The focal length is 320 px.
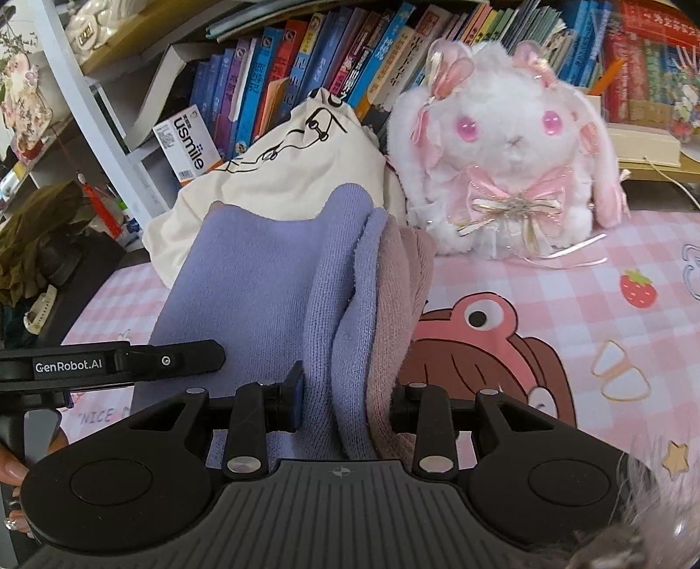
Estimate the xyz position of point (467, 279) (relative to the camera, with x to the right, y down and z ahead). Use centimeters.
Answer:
(10.4, -1.0, 25.0)

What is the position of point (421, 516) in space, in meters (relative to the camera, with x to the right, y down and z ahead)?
(0.013, 0.036, 0.043)

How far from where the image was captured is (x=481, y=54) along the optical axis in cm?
15.8

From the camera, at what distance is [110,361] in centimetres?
11.6

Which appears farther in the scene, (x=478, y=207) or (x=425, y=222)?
(x=425, y=222)

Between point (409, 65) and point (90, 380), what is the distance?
387 millimetres

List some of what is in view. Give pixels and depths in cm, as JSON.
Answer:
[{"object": "pink sheet", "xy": [503, 279], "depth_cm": 23.7}, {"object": "white box", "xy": [187, 144], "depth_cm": 35.0}, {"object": "plush rabbit", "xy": [503, 144], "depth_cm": 18.5}]

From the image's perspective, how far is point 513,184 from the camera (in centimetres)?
20.4

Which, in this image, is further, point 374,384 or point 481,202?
point 481,202

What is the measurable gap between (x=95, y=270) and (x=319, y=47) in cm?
53.6

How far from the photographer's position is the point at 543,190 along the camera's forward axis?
7.83 inches

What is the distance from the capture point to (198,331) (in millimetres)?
174

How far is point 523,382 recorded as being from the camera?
0.575 feet

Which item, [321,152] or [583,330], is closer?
[583,330]

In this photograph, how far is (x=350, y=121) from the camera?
1.034 ft

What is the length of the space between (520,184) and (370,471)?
22.4 centimetres

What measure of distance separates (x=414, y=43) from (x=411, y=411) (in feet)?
1.162

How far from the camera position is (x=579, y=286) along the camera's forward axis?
0.205 metres
